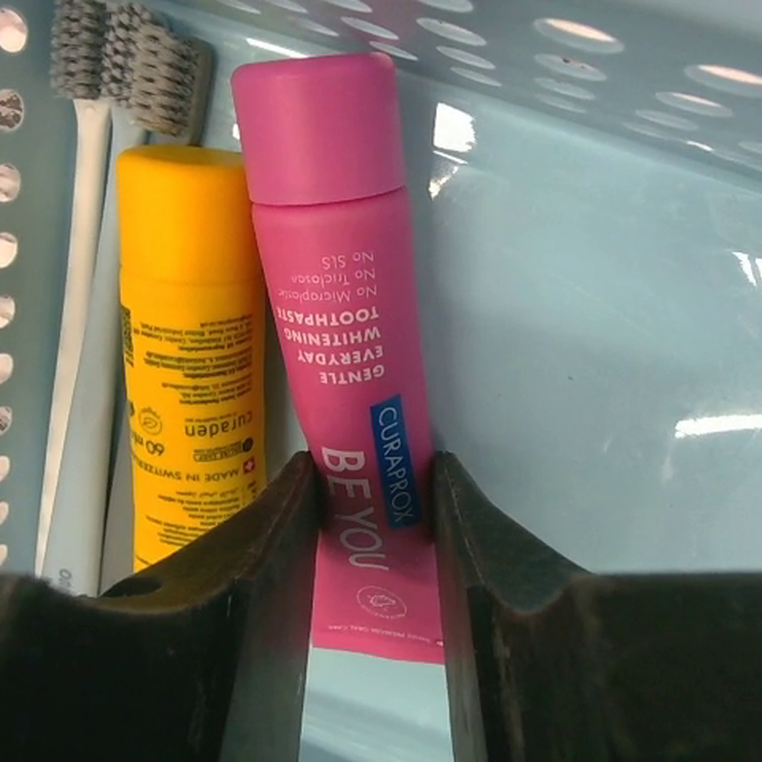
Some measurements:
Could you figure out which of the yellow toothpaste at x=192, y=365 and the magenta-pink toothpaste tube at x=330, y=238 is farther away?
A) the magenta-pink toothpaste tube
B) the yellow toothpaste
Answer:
B
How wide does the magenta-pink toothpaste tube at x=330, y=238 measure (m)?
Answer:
0.027 m
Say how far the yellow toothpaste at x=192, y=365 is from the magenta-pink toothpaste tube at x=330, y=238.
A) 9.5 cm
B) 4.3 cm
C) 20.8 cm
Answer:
B
